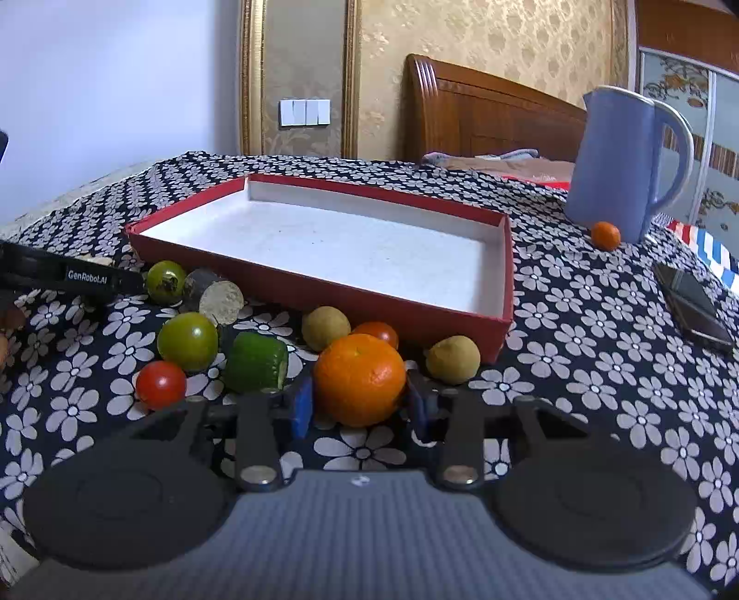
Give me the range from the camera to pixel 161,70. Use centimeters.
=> 80.5 cm
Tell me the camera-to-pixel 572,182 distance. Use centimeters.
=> 46.9 cm
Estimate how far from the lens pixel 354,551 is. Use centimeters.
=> 3.9 cm
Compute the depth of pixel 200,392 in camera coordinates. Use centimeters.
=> 16.0 cm
